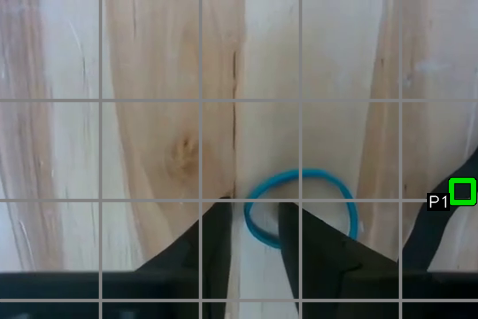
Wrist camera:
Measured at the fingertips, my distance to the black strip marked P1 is 6.6 centimetres.
